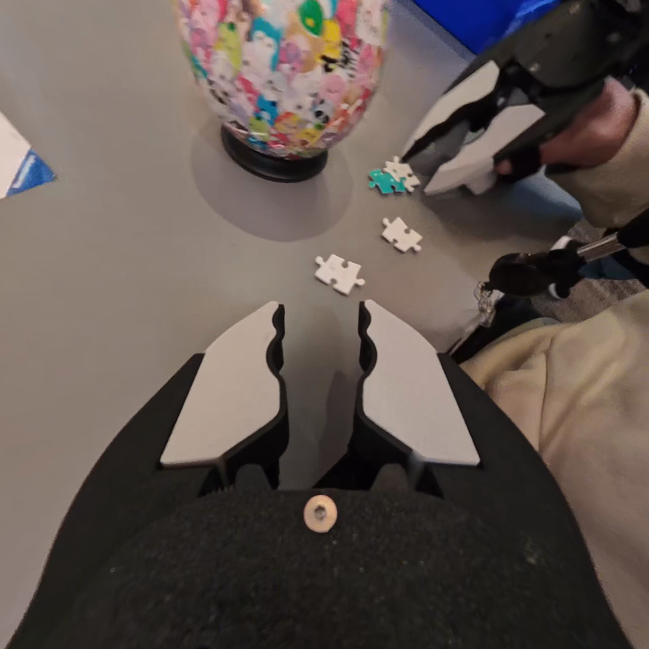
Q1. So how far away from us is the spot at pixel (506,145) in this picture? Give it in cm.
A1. 21.3 centimetres

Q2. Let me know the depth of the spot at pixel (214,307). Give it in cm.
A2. 17.7 centimetres

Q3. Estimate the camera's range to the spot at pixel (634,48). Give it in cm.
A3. 17.7 centimetres

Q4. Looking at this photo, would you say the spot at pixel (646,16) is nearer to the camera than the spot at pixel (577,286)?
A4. Yes

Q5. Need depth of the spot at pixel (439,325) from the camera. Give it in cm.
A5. 21.6 centimetres

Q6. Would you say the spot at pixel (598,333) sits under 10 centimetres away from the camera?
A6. No

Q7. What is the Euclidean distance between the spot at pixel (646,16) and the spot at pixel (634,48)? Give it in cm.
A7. 1.8 centimetres

